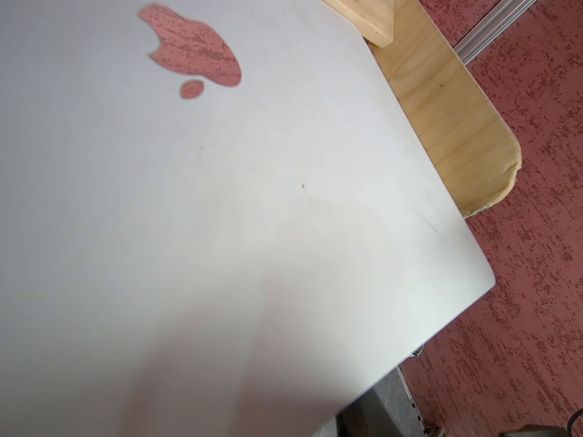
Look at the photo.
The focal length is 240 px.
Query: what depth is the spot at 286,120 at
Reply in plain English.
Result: The spot at 286,120 sits 0.102 meters from the camera.
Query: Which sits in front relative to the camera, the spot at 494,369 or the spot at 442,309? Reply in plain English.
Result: Between the spot at 494,369 and the spot at 442,309, the one more in the foreground is the spot at 442,309.
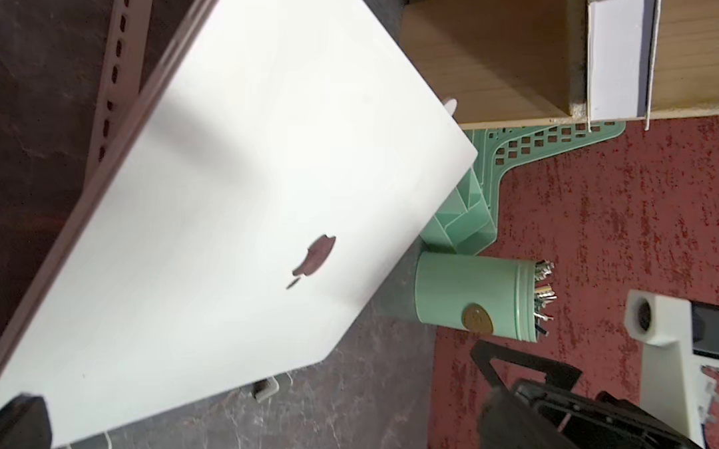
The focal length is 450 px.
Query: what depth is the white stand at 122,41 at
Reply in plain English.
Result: The white stand at 122,41 sits 0.212 meters from the camera.
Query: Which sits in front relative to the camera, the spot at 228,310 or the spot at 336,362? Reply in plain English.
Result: Between the spot at 228,310 and the spot at 336,362, the one more in the foreground is the spot at 228,310.
